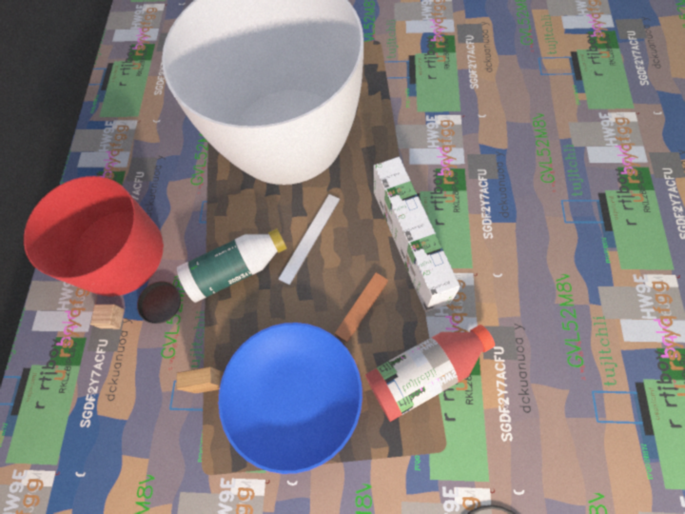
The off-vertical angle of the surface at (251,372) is 58°.
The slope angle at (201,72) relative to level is 81°.
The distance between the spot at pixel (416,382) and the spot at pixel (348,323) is 5in.
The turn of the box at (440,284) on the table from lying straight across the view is 71°.
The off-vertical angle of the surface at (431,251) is 90°.
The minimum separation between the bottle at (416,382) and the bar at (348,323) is 2in.
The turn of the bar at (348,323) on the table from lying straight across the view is 56°.
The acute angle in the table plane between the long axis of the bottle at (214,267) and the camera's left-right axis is 27°.
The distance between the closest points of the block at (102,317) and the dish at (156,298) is 1in.
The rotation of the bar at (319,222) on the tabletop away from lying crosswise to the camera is 62°.
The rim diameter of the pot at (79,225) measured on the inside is 5in.
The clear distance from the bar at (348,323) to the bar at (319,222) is 3in.
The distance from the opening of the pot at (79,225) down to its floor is 3in.
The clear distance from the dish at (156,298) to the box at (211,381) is 3in.
